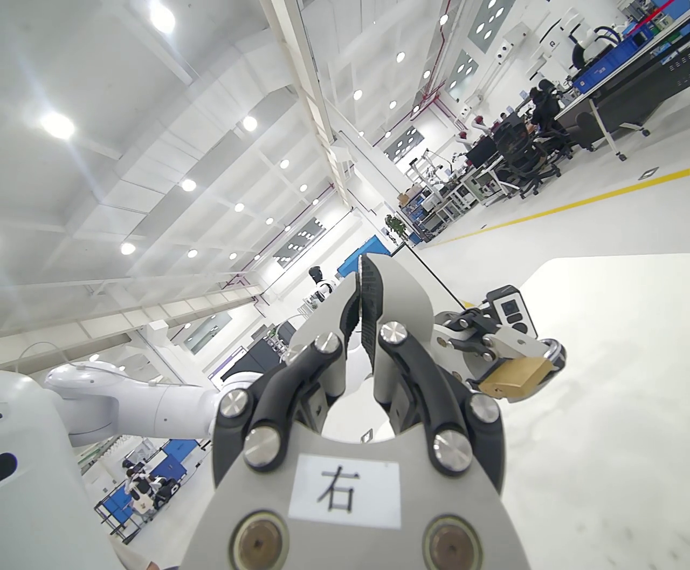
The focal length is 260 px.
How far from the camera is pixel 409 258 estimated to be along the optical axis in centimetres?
234.3

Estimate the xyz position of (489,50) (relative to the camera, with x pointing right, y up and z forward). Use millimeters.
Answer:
(2817, 4473, 4967)

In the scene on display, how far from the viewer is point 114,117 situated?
2.438m

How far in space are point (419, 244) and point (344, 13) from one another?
5.023 metres

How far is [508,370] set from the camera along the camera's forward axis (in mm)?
191

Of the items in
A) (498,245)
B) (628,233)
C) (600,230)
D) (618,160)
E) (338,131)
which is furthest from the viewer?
(338,131)

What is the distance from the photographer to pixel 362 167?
5.387 meters

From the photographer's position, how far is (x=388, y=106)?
563.5cm

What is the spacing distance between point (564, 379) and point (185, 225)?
5.182 metres

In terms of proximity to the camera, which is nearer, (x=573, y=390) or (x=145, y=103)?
(x=573, y=390)

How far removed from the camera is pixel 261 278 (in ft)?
22.205

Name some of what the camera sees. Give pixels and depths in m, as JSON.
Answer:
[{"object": "padlock", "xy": [517, 373], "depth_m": 0.178}]

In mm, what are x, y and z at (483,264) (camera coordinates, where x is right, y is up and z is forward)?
(1710, 80, 3287)

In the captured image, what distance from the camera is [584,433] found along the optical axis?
266mm

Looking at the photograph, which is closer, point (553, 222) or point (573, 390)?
point (573, 390)

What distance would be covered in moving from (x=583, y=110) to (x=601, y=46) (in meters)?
0.817

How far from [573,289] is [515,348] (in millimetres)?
391

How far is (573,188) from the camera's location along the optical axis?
283.6cm
